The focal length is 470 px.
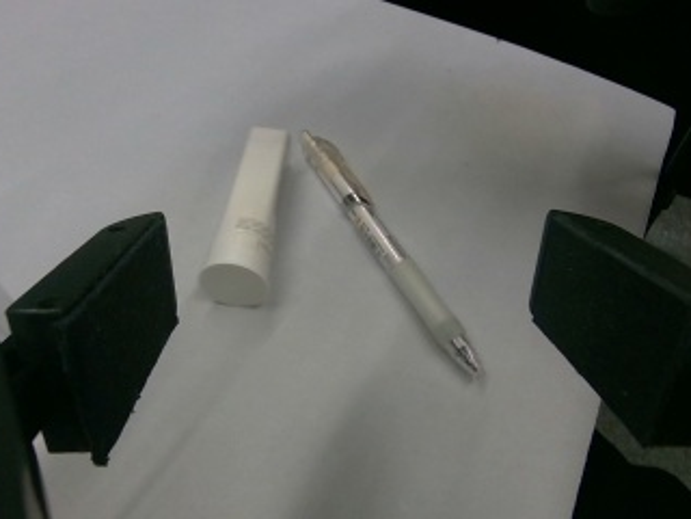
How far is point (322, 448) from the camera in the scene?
156mm

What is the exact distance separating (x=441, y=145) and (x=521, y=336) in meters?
0.117

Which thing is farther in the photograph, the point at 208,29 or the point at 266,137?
the point at 208,29

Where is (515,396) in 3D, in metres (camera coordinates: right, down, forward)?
(0.062, 0.051, 0.175)

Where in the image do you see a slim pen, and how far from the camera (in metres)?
(387, 251), 0.202 metres

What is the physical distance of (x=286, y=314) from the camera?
0.609ft

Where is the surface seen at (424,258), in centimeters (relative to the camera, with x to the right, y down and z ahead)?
(3.5, 0.0, 21.1)

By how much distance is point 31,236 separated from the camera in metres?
0.196

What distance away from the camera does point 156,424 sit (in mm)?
155

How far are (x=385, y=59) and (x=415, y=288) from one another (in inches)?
7.36

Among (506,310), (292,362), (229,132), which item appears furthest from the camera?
(229,132)

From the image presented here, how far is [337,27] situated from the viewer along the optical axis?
1.087ft

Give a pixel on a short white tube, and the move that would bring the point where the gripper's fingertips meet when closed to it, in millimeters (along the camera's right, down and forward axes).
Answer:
[242,217], offset (-44, -19, 71)

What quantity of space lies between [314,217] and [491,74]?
17.6cm

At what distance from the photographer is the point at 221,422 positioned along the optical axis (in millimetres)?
158

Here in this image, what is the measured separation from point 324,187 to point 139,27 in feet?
0.634

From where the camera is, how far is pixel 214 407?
0.526ft

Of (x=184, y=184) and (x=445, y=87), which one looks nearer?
(x=184, y=184)

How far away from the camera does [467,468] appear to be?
0.518ft
